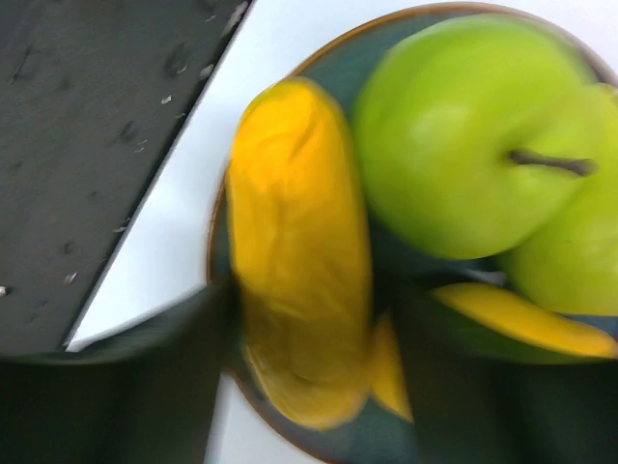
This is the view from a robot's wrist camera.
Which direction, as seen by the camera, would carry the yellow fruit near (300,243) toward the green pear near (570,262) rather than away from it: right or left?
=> right
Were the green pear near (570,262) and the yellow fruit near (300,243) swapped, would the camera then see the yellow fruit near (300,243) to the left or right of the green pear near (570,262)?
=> right
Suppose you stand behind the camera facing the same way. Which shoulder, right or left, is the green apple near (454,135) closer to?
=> right
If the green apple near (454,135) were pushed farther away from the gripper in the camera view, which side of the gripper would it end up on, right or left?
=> right
